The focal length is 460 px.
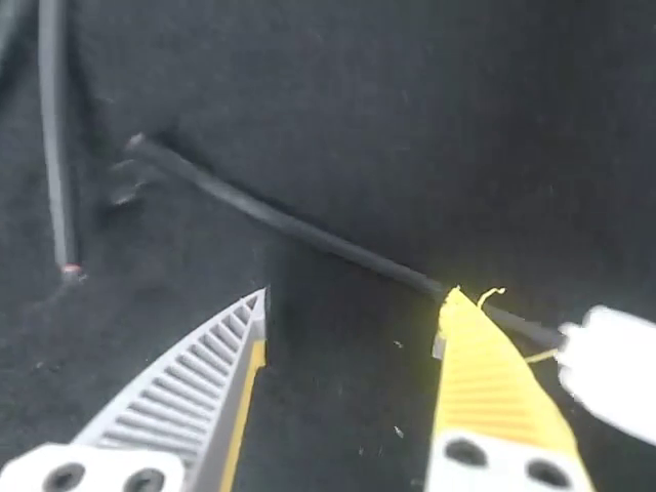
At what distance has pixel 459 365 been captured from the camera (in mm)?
98

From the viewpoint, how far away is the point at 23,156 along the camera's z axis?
123 mm

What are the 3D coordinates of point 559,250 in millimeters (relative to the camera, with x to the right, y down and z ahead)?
(72, 3, 139)

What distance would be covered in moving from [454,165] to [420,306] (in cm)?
4.2

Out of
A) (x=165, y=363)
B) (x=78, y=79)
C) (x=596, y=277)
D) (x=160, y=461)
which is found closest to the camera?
(x=160, y=461)

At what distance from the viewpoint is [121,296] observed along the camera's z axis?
0.430 ft

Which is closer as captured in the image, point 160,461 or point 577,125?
point 160,461

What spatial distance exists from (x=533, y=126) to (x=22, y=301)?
0.151 meters

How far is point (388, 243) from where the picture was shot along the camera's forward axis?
0.135m

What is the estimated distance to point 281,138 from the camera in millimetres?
127

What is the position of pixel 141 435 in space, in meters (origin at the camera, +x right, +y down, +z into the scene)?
(-0.029, 0.033, 0.079)

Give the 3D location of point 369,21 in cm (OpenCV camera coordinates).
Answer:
(1.4, -5.8, 12.4)

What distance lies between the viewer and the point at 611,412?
135 mm

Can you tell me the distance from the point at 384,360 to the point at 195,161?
3.14 inches

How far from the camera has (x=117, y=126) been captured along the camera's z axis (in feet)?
0.406

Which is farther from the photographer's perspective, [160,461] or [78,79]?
[78,79]

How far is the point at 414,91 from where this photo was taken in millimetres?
128

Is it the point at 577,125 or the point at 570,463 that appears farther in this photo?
the point at 577,125

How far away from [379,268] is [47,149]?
9.5cm

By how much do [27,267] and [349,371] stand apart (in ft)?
0.312

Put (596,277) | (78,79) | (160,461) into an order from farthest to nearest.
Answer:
1. (596,277)
2. (78,79)
3. (160,461)

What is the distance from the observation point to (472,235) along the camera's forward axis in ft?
0.447

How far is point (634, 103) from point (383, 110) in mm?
73
